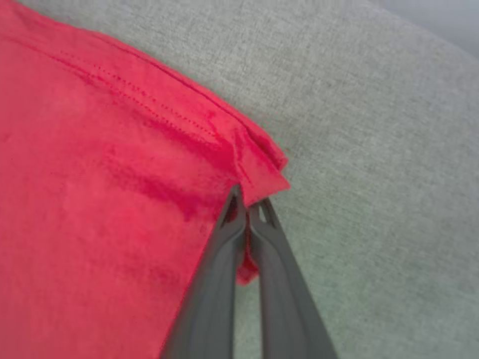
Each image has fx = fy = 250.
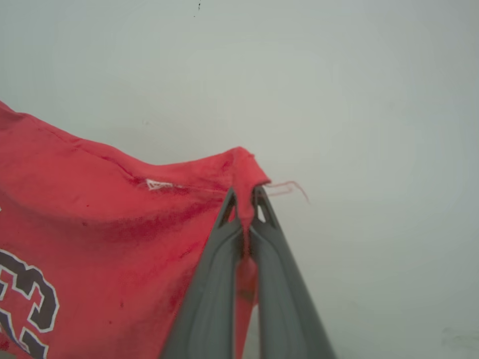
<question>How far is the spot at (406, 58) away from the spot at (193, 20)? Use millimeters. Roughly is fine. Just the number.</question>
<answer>355</answer>
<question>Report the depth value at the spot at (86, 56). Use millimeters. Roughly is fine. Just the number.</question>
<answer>559</answer>
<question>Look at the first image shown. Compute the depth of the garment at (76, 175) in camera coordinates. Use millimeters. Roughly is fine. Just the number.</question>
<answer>114</answer>
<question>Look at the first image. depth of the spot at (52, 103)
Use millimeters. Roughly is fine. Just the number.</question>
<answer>114</answer>
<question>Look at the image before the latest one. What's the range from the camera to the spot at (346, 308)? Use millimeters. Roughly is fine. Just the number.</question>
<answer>118</answer>
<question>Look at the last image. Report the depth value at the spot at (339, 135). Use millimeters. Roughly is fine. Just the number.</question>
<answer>390</answer>
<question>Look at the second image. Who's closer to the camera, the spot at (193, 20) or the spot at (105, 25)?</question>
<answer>spot at (193, 20)</answer>
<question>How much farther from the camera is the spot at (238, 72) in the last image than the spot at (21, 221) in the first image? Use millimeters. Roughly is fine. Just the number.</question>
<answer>316</answer>
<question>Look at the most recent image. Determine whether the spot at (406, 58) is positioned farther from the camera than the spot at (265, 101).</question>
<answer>No.</answer>
